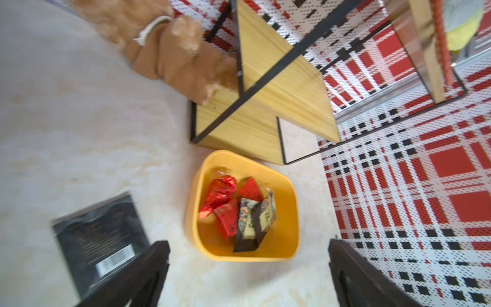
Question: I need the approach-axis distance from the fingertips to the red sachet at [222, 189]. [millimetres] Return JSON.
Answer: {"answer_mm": 176}

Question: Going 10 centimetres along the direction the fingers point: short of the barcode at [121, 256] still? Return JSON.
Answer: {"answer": false}

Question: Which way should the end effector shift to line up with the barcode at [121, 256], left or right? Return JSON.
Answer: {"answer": "left"}

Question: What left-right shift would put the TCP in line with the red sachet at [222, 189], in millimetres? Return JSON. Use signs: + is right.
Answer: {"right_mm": -42}

